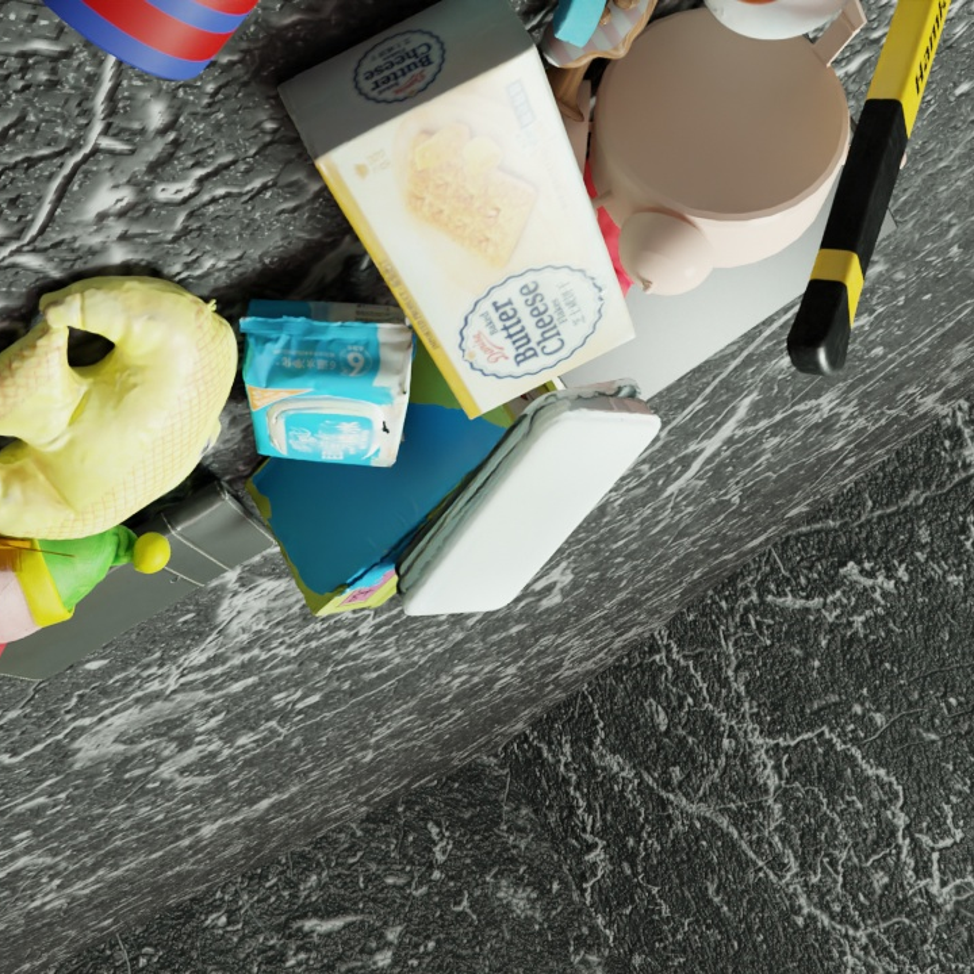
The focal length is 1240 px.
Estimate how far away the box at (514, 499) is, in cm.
77.1
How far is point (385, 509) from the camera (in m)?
0.79
